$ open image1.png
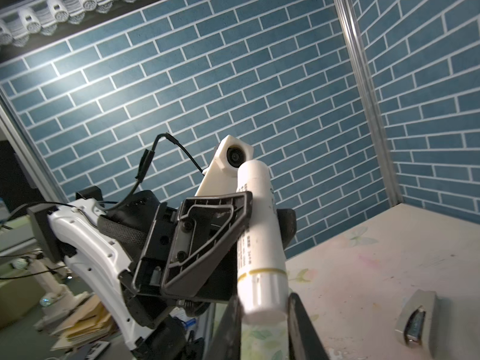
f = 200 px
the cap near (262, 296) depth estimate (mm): 84
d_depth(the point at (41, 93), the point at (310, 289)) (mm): 160
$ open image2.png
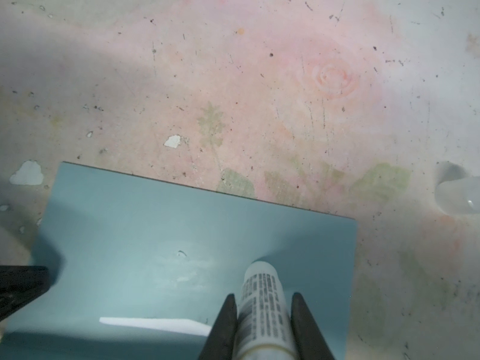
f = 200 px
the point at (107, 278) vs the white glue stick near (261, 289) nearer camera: white glue stick near (261, 289)
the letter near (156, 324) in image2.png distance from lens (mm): 138
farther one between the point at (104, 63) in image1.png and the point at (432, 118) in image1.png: point at (104, 63) in image1.png
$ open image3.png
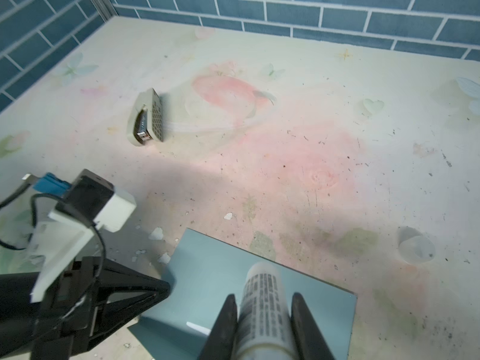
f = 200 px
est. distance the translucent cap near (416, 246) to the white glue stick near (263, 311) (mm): 244
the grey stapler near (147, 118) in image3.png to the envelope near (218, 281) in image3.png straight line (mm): 276
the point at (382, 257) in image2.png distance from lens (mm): 141
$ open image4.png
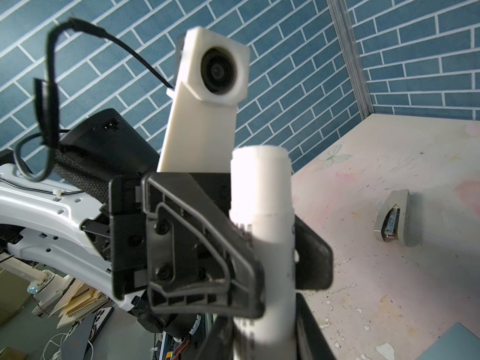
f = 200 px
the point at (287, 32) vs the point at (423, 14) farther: point at (287, 32)
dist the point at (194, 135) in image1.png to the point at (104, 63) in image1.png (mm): 311
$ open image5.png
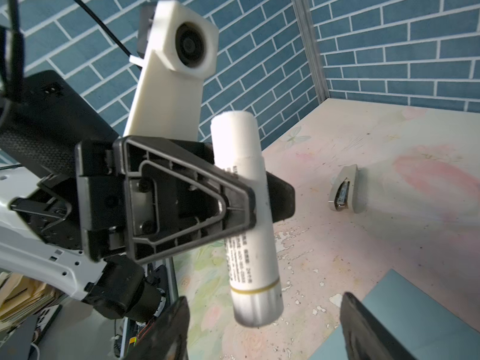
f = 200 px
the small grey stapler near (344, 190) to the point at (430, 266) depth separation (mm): 135
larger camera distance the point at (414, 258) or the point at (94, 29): point at (94, 29)
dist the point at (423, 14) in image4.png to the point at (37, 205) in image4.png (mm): 743
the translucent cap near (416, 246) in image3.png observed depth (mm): 214
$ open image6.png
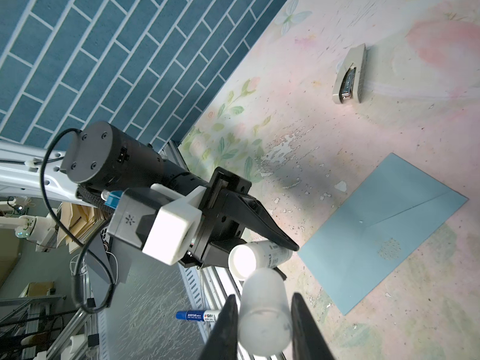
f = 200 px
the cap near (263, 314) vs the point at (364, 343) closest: cap near (263, 314)
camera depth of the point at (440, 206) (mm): 246
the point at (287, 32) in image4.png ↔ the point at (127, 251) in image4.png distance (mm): 700
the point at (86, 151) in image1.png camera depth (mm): 678
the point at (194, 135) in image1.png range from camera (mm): 673
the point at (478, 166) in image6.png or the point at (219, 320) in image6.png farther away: point at (478, 166) in image6.png
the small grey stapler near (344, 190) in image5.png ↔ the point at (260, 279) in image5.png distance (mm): 368
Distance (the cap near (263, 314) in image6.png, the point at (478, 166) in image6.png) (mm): 351
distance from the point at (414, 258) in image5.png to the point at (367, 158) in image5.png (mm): 237
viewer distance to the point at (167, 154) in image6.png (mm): 727
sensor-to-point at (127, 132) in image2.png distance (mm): 164
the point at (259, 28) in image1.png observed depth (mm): 647
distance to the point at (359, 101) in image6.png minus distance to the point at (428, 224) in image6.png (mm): 108
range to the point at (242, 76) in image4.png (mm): 104
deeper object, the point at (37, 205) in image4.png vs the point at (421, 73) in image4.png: point at (421, 73) in image4.png
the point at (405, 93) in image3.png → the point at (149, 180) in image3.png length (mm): 445
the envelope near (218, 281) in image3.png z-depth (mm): 242
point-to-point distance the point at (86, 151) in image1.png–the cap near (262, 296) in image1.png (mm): 767
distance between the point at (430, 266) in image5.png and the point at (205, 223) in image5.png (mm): 339
